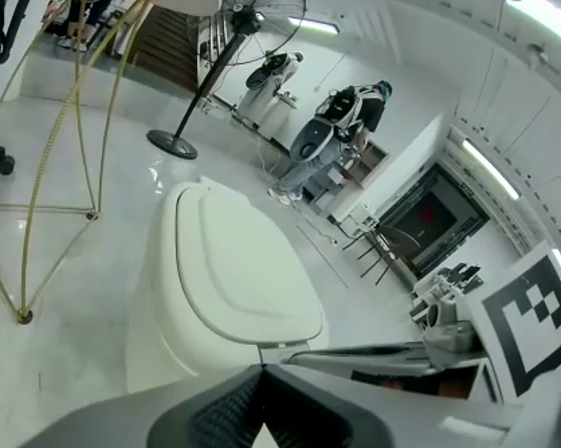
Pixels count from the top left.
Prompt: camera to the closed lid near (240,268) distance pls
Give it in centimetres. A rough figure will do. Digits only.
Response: 19

